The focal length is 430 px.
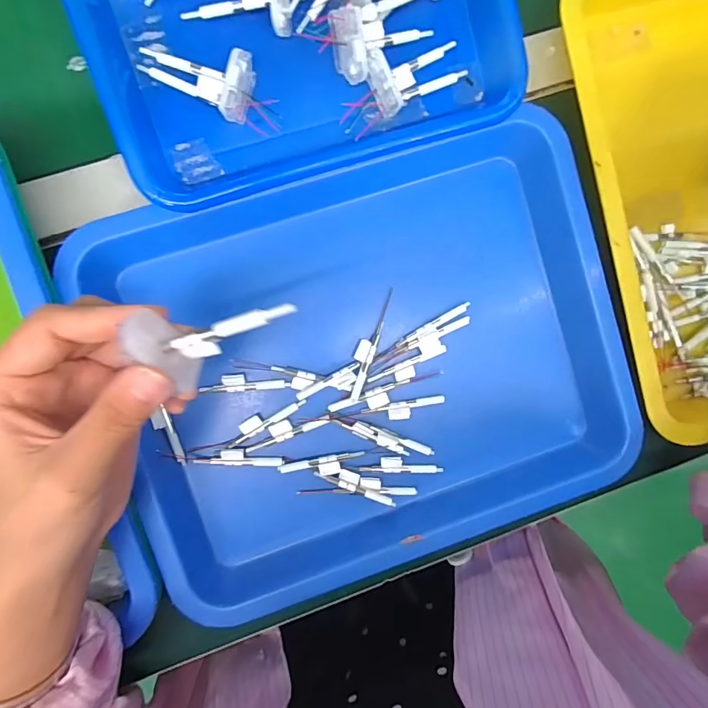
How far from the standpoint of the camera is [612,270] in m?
0.291

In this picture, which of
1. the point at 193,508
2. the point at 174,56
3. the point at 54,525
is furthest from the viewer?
the point at 193,508

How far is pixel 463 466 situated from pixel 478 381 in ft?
0.204

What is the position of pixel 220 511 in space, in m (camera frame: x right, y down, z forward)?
(-0.093, 0.109, 0.298)

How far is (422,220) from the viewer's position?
300mm

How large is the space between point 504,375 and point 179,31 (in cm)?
30.6

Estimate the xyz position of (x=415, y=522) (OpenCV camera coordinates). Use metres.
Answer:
(0.045, 0.123, 0.316)

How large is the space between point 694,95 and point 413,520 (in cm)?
38.4

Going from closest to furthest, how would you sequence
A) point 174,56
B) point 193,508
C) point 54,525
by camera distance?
point 54,525 < point 174,56 < point 193,508

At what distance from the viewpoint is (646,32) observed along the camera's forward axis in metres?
0.310

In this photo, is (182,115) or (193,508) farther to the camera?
(193,508)

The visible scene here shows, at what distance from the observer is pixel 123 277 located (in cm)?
27.7

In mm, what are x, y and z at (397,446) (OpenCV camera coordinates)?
(31, 66, 305)

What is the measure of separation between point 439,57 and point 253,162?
138 millimetres

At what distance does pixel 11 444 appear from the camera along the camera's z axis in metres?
0.160

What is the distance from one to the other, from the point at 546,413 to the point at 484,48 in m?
0.255

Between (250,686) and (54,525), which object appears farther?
(250,686)

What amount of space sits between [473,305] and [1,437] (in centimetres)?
27.0

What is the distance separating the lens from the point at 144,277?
280mm

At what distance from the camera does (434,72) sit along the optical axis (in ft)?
0.917

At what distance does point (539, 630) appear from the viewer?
0.790ft

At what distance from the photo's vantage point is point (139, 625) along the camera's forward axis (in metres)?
0.262

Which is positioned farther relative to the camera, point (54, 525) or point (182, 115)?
point (182, 115)
